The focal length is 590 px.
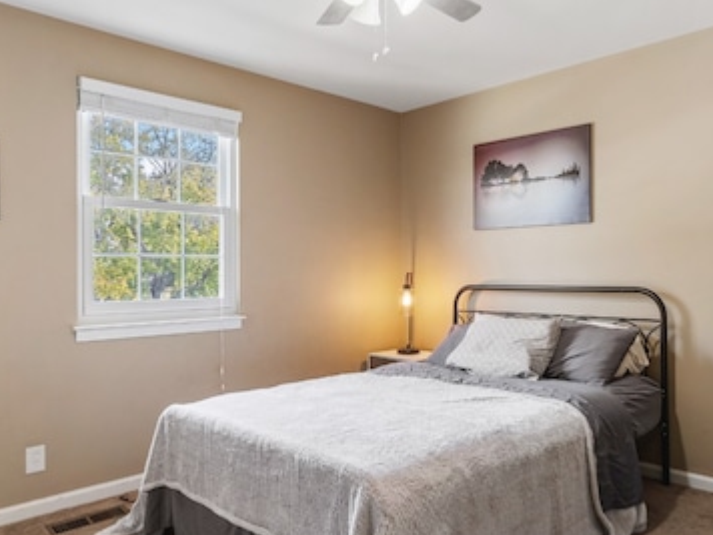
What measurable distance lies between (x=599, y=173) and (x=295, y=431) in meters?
2.47

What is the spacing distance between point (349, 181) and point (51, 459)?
2570 millimetres

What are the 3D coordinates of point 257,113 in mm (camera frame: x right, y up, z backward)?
(-628, 1011, -4003)

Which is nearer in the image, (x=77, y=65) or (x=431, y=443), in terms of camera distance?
(x=431, y=443)

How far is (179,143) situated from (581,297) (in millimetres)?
2673

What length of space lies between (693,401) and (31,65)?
3.94 metres

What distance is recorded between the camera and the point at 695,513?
2.74 m

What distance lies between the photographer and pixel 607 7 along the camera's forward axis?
2833 mm

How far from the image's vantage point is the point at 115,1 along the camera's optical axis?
3056 millimetres

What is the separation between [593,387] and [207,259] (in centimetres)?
244

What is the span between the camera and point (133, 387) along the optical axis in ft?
11.5

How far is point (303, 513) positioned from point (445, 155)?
10.4ft

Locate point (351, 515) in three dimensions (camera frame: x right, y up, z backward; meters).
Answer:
(-0.01, -0.74, -1.75)

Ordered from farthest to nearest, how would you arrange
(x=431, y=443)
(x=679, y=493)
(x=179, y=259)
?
(x=179, y=259)
(x=679, y=493)
(x=431, y=443)

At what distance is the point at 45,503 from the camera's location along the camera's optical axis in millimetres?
3181

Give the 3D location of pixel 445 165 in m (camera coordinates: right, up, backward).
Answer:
(0.70, 0.78, -4.49)

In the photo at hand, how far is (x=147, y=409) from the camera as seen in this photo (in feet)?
11.6

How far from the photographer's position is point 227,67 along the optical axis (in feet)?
12.7

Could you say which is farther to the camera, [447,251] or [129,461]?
[447,251]

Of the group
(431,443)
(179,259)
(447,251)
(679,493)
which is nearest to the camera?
(431,443)

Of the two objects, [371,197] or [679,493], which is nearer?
[679,493]

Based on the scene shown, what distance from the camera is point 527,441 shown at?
2160 mm

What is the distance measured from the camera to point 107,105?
343cm
